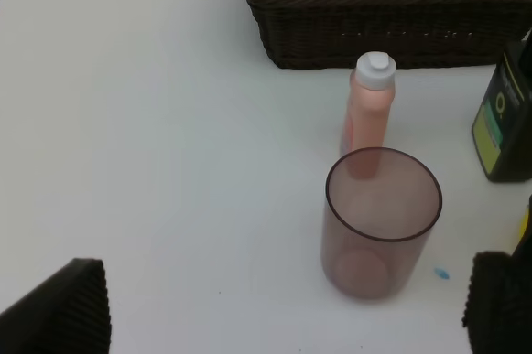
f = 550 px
The lateral move that lines the hand up with the cup @ (383, 226) is 73 millimeters right.
Relative to my fingers, the dark green bottle @ (515, 125) is on my right.
The separation between the fingertips and the dark basket @ (387, 34) measures 434 millimeters.
